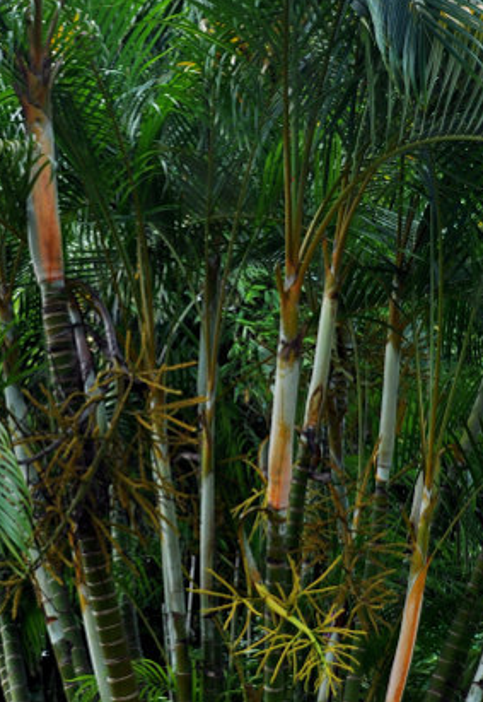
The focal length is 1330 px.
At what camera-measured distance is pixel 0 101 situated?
3.58 m

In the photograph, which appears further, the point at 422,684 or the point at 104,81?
the point at 422,684

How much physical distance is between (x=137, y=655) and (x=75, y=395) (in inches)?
50.4

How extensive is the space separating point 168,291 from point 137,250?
0.58 metres

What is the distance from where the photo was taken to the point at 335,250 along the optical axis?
11.0 ft

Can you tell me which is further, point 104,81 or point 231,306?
point 231,306

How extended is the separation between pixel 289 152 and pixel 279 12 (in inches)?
13.2

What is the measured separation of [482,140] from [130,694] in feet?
5.30

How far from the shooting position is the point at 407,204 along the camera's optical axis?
387 centimetres

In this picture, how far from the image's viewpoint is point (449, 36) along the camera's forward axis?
293 cm

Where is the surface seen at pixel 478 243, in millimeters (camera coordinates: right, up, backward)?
(696, 316, -3888)

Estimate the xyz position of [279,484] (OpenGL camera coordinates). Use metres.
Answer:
(0.09, -0.33, -3.36)

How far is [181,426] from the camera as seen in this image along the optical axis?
349cm

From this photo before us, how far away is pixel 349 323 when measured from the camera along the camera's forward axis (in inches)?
158

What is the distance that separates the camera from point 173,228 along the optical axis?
3.92 meters

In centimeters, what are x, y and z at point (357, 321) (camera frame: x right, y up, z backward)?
(36, 9, -416)

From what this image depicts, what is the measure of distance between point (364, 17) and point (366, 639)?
5.62 feet

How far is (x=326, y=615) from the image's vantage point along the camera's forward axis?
3276 millimetres

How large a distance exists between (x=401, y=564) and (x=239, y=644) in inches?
26.8

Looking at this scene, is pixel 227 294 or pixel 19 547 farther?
pixel 227 294

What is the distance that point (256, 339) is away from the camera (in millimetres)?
4921
